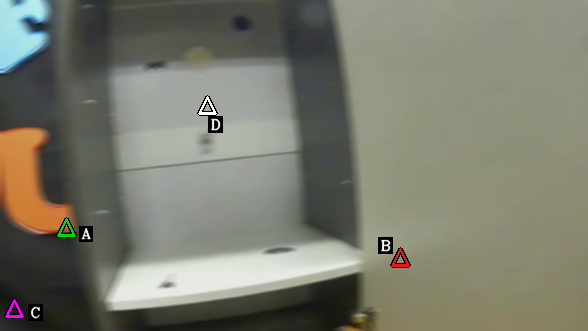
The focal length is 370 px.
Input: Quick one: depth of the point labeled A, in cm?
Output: 73 cm
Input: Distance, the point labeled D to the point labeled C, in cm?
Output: 79 cm
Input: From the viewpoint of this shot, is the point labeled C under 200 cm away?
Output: Yep
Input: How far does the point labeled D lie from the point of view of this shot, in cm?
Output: 67 cm
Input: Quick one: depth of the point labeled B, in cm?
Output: 41 cm
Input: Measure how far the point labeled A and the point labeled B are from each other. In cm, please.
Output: 74 cm
